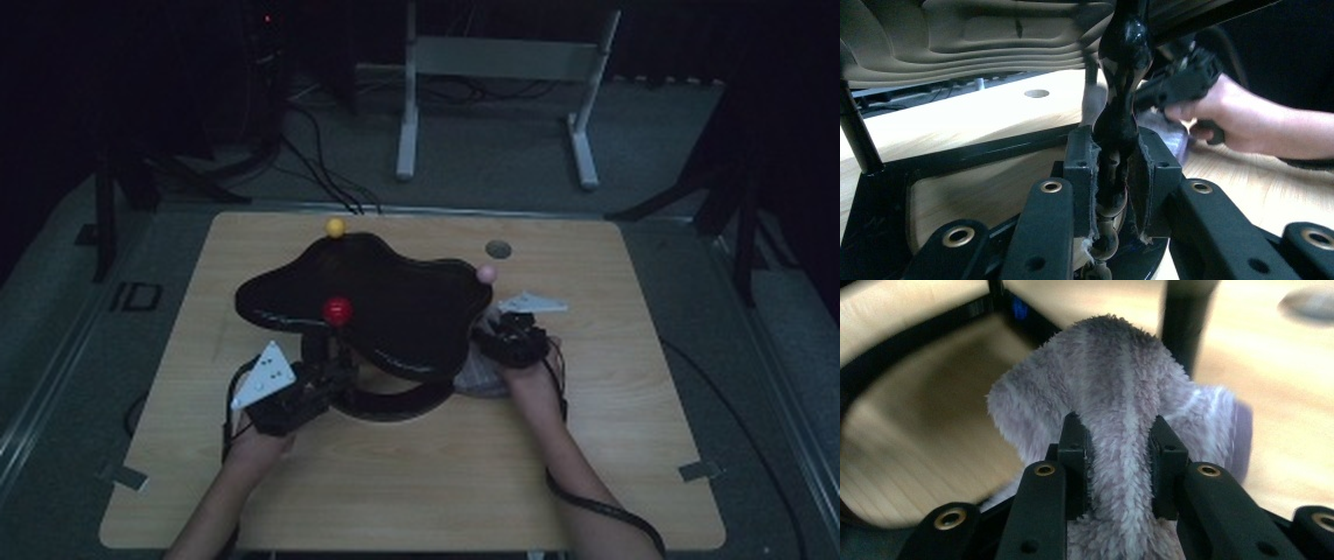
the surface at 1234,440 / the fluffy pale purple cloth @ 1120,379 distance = 5.3 cm
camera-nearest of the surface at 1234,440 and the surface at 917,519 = The surface at 1234,440
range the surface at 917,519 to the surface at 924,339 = 19.7 cm
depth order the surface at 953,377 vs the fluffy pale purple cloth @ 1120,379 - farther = The surface at 953,377
